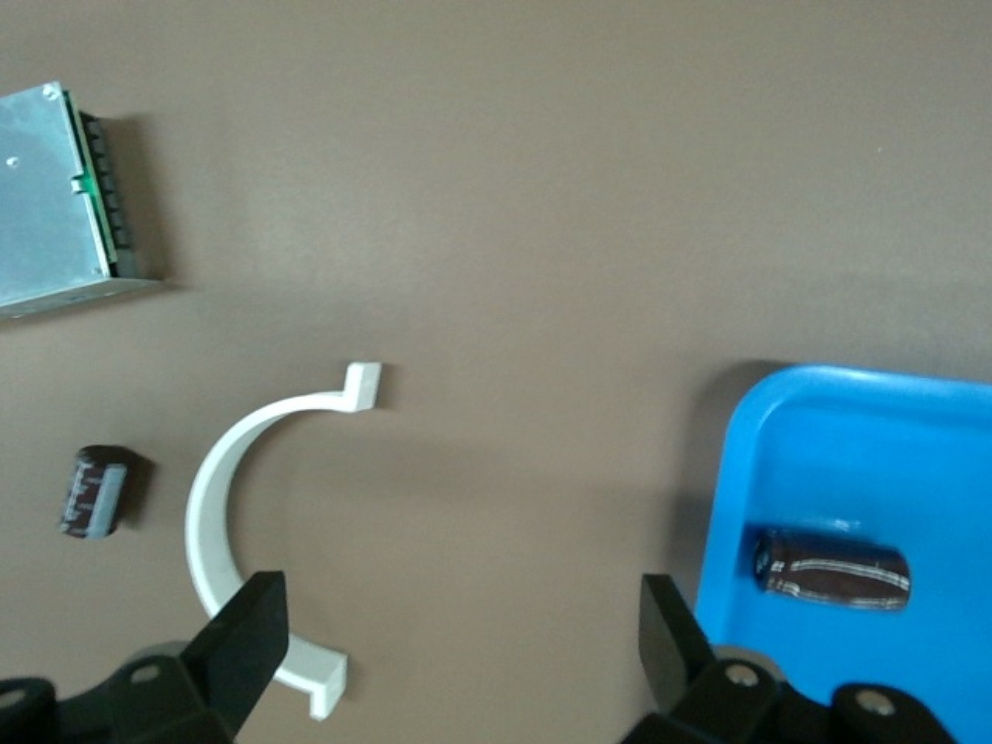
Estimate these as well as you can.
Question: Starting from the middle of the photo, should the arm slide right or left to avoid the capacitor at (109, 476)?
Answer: Right.

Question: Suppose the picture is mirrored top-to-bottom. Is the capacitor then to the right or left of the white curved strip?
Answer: Left.

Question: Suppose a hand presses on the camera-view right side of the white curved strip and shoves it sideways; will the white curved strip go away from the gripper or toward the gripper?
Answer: Away from the gripper.

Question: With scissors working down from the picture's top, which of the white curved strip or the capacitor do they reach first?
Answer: The capacitor.

